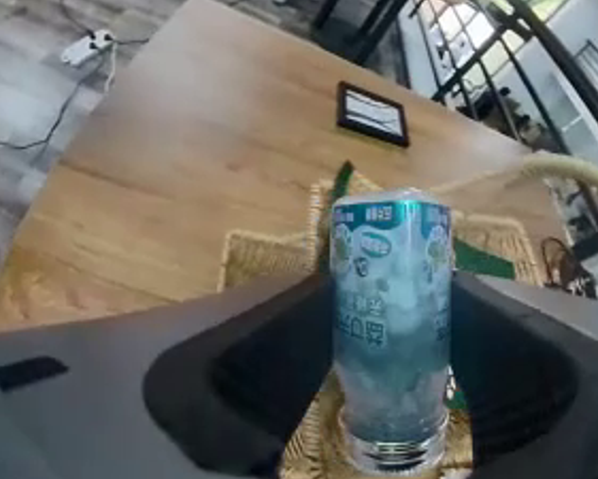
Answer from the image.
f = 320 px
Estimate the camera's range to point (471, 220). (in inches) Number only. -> 9.2
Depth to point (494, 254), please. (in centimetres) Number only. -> 24.3
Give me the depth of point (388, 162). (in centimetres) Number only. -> 53.5
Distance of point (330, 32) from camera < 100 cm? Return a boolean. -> False
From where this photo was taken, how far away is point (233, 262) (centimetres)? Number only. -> 34.4
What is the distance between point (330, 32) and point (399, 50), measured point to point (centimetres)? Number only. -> 64.7
